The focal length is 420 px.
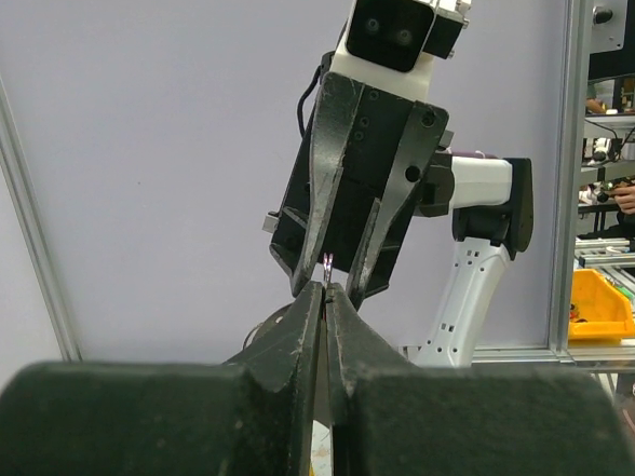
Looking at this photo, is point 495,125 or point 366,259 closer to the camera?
point 366,259

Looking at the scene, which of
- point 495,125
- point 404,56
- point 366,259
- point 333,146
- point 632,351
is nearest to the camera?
point 366,259

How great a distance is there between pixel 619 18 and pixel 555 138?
0.220 meters

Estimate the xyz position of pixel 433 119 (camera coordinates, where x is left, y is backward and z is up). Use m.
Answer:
(-0.060, -0.215, 0.061)

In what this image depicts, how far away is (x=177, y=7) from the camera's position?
712 mm

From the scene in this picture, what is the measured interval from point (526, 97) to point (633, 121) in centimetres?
31.0

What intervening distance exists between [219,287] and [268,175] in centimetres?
26.0

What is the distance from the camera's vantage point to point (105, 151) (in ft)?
2.669

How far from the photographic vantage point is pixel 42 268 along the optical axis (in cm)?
89.3

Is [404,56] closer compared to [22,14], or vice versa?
[404,56]

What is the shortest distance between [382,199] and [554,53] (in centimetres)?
62.7

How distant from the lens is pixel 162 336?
3.043 ft

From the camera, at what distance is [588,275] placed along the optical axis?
899 mm

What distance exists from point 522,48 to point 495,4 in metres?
0.079

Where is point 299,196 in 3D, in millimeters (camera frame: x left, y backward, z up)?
(10, -232, 23)

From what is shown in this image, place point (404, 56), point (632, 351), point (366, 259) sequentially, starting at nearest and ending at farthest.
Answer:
point (366, 259), point (404, 56), point (632, 351)

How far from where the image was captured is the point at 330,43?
0.698 m

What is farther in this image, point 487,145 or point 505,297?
point 505,297

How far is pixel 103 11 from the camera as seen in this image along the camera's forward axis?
731 mm

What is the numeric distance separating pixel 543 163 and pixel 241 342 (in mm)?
682

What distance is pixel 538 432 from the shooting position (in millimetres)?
31

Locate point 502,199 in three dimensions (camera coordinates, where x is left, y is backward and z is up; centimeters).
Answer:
(-22.7, -50.8, 4.8)

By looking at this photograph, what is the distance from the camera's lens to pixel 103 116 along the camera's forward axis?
79.1cm
